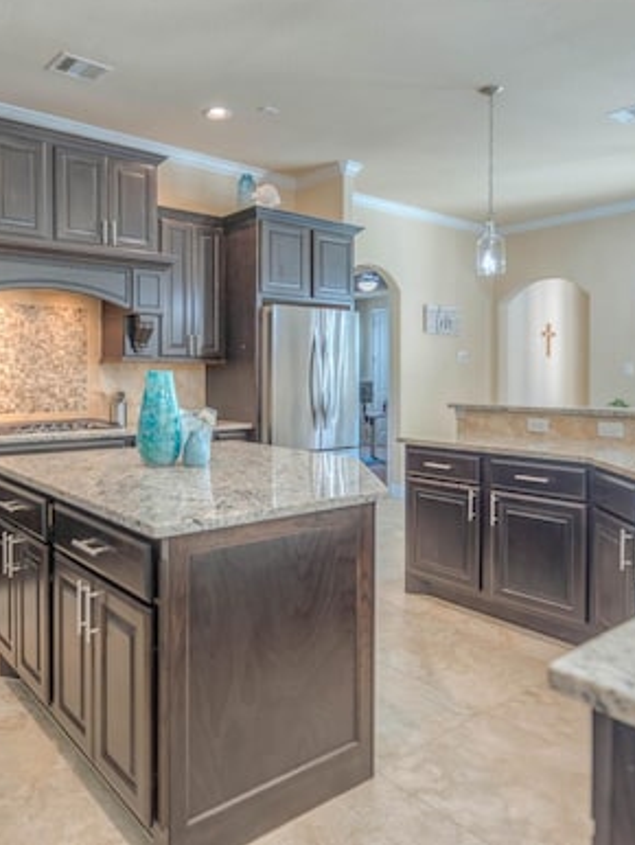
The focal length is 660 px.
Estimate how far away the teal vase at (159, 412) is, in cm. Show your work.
Opposite edges: (159, 369), (159, 466)
Physical span ≈ 34.9 cm
Span in pixels = 466 - 369 = 97 px
Depth = focal length * physical span / span in pixels = 660 * 34.9 / 97 = 237.5 cm
